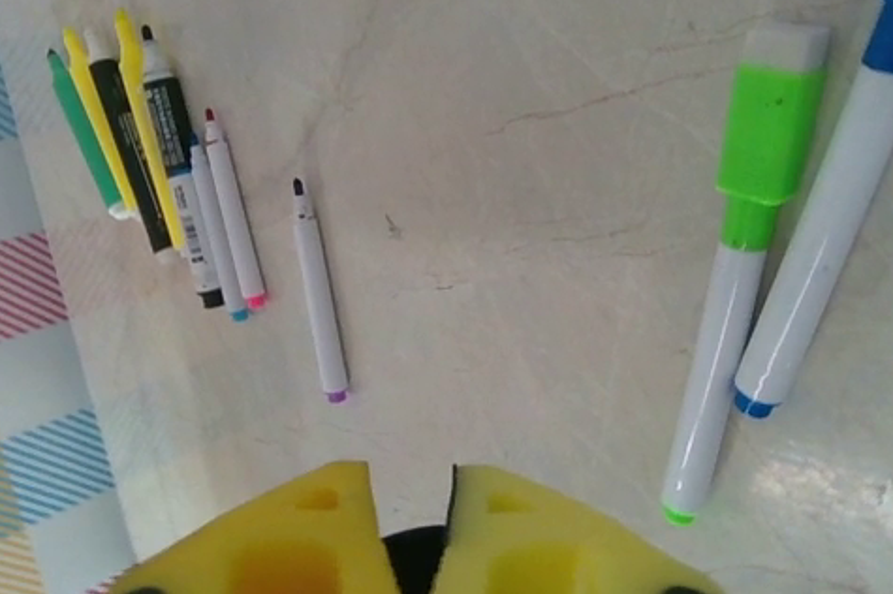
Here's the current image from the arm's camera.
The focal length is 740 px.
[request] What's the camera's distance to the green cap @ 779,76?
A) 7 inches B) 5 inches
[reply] B)
